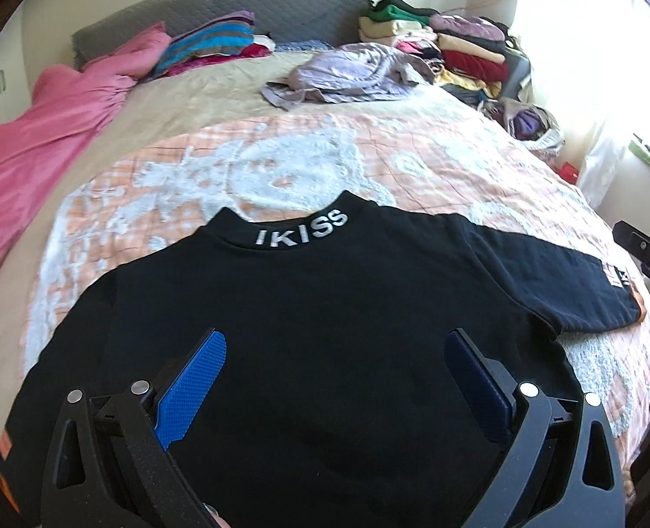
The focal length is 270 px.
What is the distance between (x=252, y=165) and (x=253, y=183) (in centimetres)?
4.4

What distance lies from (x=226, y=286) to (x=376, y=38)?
176.6 cm

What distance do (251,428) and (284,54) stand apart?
155.4 centimetres

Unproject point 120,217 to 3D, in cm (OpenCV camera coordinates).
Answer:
(-27.2, -6.0, 27.7)

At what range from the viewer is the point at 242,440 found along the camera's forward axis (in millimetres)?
137

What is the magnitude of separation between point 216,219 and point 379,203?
182mm

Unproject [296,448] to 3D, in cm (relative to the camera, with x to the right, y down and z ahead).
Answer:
(-1.8, 11.5, 13.8)

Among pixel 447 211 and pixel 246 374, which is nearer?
pixel 246 374

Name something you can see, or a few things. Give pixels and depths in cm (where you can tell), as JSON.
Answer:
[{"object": "bed", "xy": [421, 164], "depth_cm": 36.9}, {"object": "pink quilt", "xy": [42, 130]}]

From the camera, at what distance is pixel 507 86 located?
1145 millimetres

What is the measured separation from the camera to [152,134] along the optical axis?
462mm

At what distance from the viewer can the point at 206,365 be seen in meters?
0.095

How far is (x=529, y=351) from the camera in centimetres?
17.4

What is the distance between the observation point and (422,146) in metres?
0.406

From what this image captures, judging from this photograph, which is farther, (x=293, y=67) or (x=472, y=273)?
(x=293, y=67)

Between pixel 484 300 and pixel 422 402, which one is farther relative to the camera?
pixel 484 300

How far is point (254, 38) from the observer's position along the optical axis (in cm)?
107.3

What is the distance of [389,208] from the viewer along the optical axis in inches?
10.76
